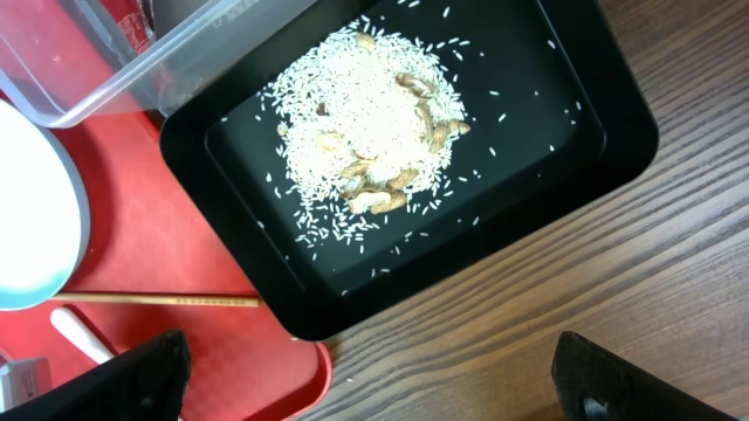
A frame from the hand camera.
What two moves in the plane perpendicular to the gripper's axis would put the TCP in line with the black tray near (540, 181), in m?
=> 0.118 right / 0.021 down
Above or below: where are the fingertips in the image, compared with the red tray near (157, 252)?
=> Below.
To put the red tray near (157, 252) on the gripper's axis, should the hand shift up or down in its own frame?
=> down
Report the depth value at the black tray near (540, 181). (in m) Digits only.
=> 0.266
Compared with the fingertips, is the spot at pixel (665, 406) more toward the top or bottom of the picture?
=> Bottom.
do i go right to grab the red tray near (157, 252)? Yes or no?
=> No.
